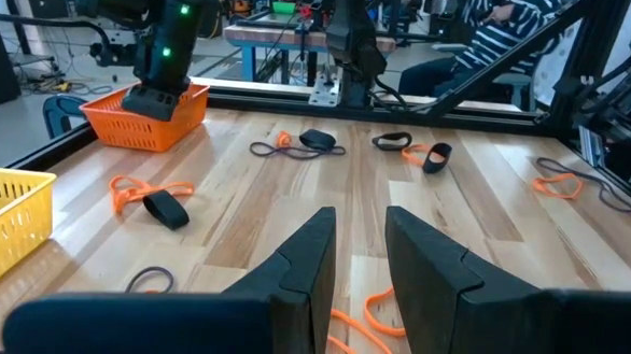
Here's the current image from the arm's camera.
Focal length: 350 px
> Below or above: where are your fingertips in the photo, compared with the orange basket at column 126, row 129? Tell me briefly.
In the photo, the fingertips are below the orange basket at column 126, row 129.
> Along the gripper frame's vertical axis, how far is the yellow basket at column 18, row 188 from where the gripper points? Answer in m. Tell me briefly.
The gripper should go 0.067 meters down.
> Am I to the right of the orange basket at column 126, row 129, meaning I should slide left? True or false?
true
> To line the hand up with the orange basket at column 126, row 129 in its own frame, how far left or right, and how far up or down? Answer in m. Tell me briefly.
You'd move 0.279 meters to the left and 0.057 meters down.
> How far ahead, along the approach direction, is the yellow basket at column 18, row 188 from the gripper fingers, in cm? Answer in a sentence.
To be level with the yellow basket at column 18, row 188, the gripper must still advance 17.5 centimeters.
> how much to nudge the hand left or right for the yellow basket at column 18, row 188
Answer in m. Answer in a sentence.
The left/right gap between the gripper fingers and the yellow basket at column 18, row 188 measures 0.282 meters to the left.
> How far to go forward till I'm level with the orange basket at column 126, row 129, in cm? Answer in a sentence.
Moving straight along its axis, the tool tip reaches the level of the orange basket at column 126, row 129 after 33.9 centimeters.
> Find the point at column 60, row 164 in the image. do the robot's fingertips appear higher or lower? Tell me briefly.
In the image, the robot's fingertips appear lower than the point at column 60, row 164.
